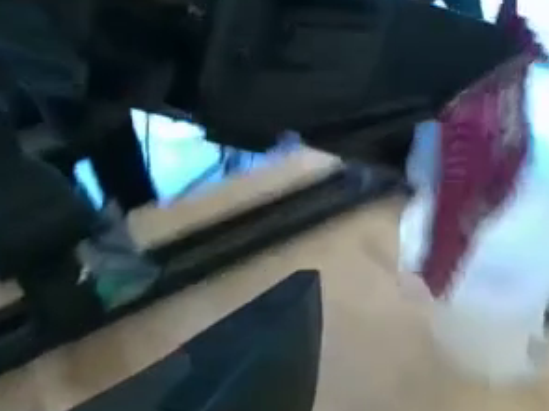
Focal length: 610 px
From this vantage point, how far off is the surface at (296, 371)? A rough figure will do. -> The camera is 9 centimeters from the surface at (296, 371).
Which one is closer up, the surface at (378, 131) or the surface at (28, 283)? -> The surface at (378, 131), I think.
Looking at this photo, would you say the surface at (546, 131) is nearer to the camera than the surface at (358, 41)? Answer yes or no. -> no
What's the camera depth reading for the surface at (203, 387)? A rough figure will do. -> 7 centimeters from the camera.
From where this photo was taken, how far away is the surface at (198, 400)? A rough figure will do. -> It's about 6 centimeters away.
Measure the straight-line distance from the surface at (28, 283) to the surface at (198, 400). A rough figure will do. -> roughly 56 centimeters
